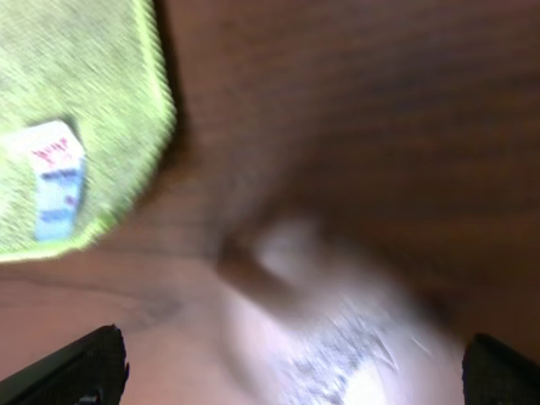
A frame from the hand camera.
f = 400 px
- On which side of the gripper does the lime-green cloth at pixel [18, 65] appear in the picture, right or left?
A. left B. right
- A.
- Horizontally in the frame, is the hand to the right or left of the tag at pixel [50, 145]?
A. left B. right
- B.
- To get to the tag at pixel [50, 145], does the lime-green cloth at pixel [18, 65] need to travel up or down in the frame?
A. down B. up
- A.
